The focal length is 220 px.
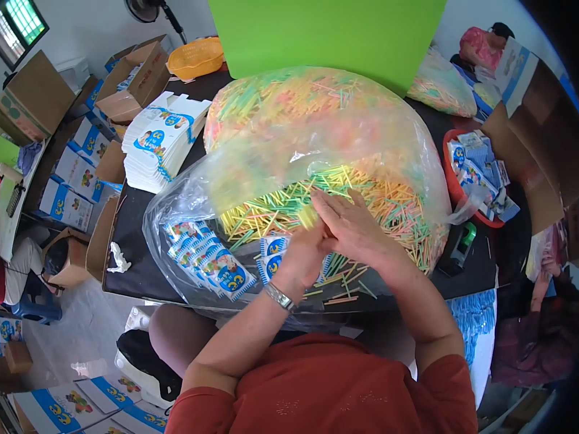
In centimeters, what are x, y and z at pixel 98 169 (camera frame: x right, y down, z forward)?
(-90.4, -24.5, 75.5)

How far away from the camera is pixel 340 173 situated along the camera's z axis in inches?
19.02

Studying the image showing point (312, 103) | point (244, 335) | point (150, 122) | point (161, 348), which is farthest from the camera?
point (150, 122)

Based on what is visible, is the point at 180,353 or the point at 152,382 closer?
the point at 180,353

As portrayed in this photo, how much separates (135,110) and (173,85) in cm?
25.8

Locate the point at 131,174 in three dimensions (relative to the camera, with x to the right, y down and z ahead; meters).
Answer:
(-0.425, -0.123, 0.486)

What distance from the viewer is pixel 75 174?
898mm

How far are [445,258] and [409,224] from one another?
12.8 centimetres

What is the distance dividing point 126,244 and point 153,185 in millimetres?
166

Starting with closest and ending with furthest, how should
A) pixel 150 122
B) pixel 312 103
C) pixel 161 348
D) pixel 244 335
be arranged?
pixel 244 335 → pixel 161 348 → pixel 312 103 → pixel 150 122

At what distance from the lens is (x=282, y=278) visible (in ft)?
1.049

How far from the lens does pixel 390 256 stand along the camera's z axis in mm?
295

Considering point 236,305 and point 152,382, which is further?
point 152,382

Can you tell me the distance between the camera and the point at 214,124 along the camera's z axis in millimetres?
455

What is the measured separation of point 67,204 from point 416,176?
5.644ft

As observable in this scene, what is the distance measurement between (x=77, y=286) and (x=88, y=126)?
1.071 meters

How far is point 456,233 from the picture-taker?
0.417 m

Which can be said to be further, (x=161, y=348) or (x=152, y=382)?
(x=152, y=382)

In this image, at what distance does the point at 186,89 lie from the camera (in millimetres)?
650

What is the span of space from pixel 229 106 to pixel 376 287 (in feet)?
1.648

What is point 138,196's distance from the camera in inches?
19.46

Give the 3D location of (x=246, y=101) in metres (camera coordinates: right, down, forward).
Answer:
(-0.088, -0.256, 0.438)

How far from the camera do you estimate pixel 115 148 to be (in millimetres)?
759
